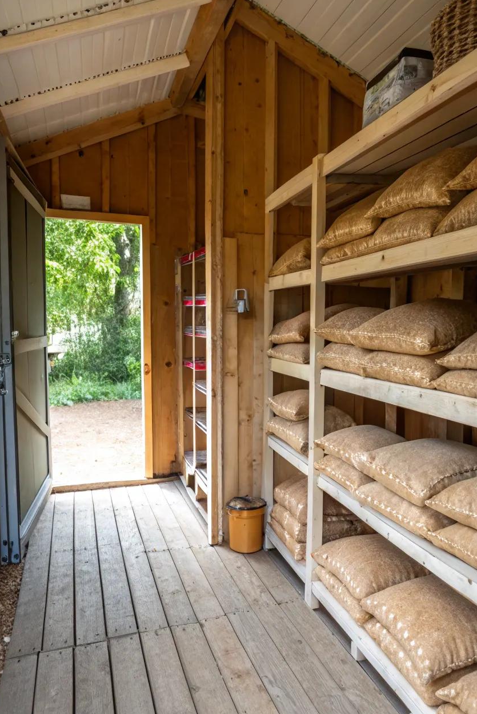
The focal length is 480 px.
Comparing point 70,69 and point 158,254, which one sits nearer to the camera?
point 70,69

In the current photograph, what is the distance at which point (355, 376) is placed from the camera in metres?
2.26

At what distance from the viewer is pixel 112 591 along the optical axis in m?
2.71

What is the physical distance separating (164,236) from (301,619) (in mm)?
3400

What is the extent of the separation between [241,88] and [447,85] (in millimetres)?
2042

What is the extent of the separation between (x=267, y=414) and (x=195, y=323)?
3.84ft

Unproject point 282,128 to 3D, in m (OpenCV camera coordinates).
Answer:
(0.30, -1.58, 3.38)

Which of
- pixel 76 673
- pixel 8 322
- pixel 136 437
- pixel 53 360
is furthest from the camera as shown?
pixel 53 360

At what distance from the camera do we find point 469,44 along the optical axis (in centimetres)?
162

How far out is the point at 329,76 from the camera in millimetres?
3356

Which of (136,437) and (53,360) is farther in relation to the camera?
(53,360)

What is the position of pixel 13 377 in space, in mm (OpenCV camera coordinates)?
(-1382, 131, 2955)

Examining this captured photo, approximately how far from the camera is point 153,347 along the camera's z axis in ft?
15.0

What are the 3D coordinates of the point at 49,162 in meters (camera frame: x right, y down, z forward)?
(-1.61, -1.66, 4.15)

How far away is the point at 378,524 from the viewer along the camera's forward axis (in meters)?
2.01

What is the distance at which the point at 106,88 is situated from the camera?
3.21 m

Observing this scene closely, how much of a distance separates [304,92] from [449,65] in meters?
1.93

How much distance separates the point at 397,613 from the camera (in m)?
1.85

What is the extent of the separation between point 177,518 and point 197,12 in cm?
343

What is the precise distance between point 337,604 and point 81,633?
126cm

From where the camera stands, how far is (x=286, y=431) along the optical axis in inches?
114

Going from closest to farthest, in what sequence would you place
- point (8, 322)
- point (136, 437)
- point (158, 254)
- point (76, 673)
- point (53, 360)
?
point (76, 673)
point (8, 322)
point (158, 254)
point (136, 437)
point (53, 360)

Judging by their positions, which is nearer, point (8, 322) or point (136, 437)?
point (8, 322)
